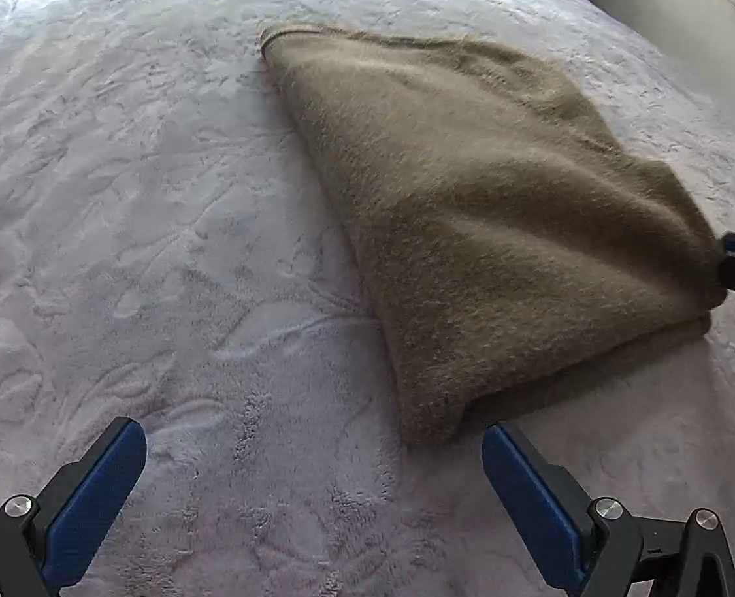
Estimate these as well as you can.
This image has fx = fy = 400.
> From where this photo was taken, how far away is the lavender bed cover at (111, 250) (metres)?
0.160 metres
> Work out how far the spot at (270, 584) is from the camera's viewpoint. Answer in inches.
4.3 inches
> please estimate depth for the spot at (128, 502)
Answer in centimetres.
11.4 centimetres
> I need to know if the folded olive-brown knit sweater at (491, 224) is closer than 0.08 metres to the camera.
no
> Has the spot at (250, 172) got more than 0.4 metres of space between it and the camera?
no
